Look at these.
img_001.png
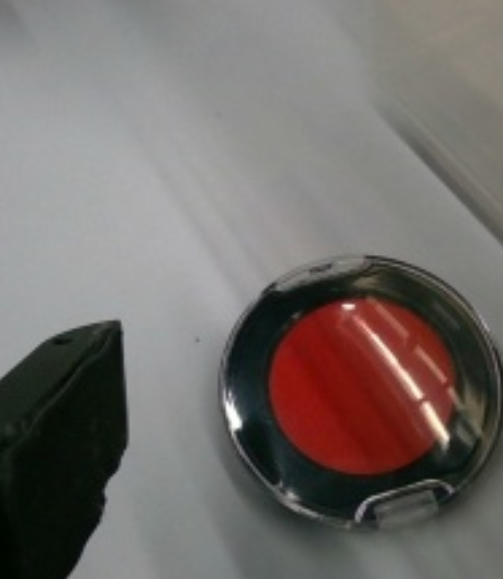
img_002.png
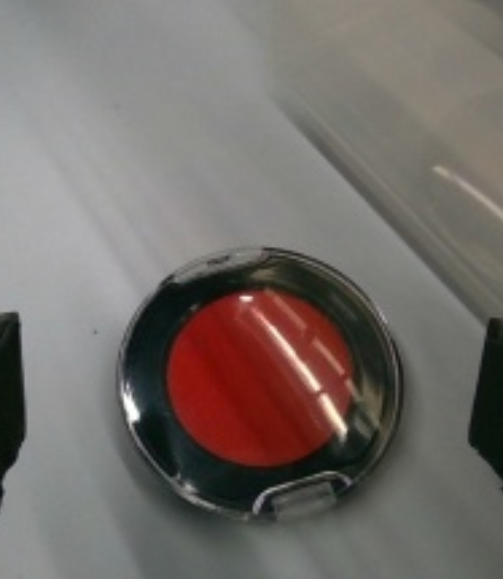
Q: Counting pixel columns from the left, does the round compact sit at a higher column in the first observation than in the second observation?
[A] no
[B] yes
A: B
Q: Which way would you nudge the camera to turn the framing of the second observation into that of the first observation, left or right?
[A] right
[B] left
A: B
